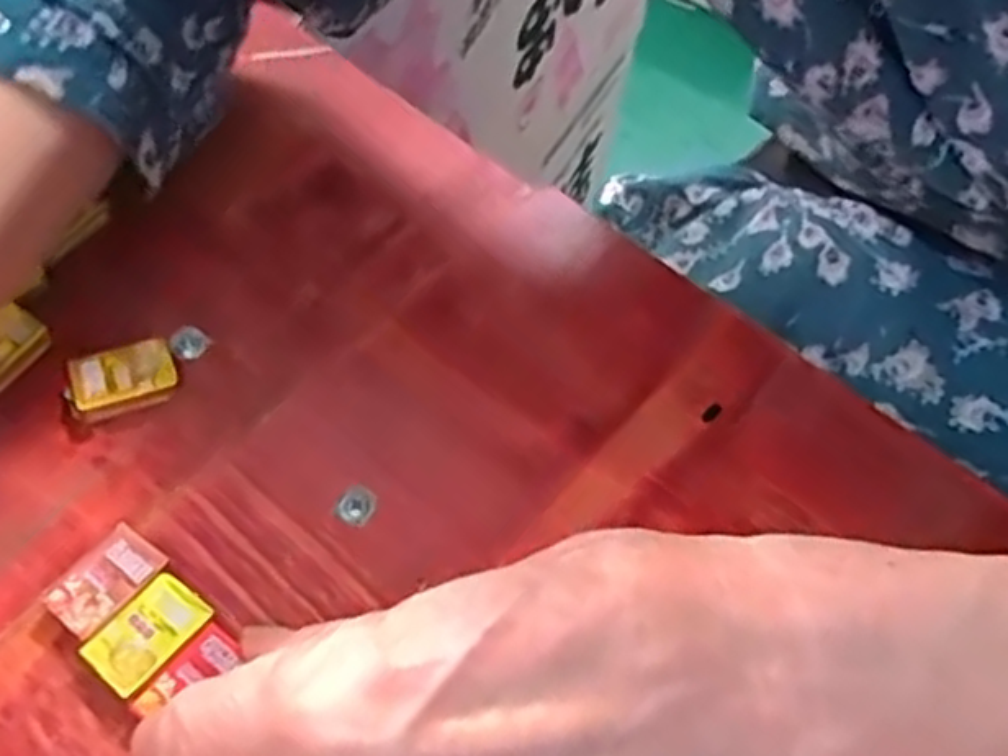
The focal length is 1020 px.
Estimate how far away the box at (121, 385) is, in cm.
26.8
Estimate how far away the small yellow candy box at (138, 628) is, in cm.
23.2
